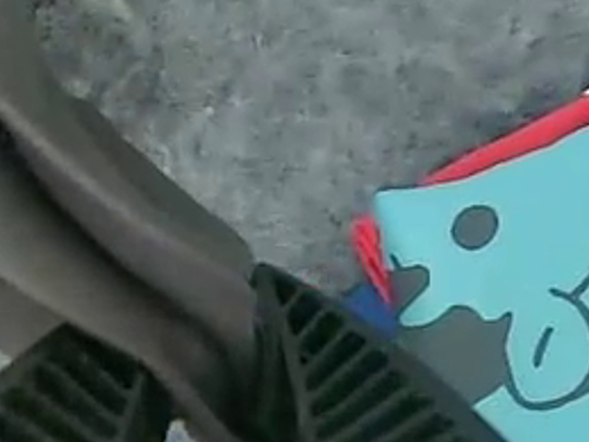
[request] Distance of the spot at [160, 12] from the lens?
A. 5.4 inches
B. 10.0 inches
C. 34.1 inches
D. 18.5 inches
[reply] B
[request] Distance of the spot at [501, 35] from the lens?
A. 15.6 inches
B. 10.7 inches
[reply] B
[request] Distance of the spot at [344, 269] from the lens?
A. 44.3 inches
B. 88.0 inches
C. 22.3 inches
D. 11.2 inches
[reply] D
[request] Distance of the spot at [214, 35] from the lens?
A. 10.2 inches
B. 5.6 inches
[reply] A
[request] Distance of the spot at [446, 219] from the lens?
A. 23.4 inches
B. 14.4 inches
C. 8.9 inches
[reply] C
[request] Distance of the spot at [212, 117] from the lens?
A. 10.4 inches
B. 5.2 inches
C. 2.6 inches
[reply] A
